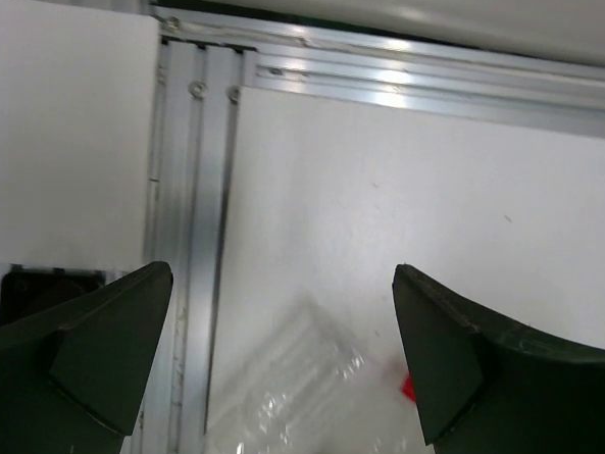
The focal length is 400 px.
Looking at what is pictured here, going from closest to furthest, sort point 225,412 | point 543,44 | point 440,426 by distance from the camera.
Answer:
point 440,426 → point 225,412 → point 543,44

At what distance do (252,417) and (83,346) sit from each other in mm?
263

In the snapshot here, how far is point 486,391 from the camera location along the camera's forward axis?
0.076m

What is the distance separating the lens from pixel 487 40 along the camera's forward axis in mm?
348

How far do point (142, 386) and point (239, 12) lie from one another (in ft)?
1.119

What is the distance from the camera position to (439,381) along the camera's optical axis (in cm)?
10.2

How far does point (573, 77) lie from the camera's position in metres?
0.360

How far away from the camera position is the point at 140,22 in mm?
289

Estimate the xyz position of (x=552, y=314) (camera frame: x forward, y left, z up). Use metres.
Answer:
(0.351, -0.218, -0.077)

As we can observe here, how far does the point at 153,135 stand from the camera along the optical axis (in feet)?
1.036

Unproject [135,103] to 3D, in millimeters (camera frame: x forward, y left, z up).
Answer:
(293, 124, 91)

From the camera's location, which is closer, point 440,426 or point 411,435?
point 440,426

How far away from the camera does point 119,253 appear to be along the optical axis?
29.6 centimetres

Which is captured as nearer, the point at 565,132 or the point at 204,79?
the point at 204,79

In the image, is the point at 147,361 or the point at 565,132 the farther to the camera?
the point at 565,132

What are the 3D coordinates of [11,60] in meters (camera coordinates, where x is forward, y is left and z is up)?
(0.280, 0.208, 0.119)

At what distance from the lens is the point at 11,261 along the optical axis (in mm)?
287

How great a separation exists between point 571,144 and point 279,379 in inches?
12.56

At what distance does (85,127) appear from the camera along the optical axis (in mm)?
289

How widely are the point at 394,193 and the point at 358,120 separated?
65 mm

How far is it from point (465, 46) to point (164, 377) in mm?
382

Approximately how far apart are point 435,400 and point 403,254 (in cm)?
23.3

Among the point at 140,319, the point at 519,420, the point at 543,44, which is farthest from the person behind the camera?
the point at 543,44
